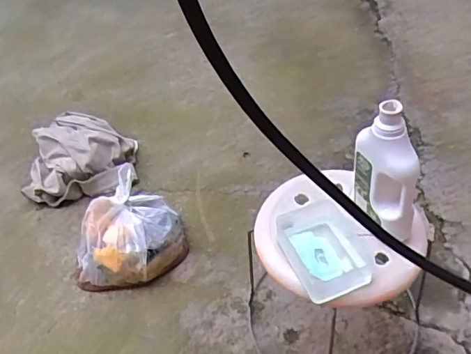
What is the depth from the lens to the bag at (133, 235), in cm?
121.0
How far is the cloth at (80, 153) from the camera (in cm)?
143.7
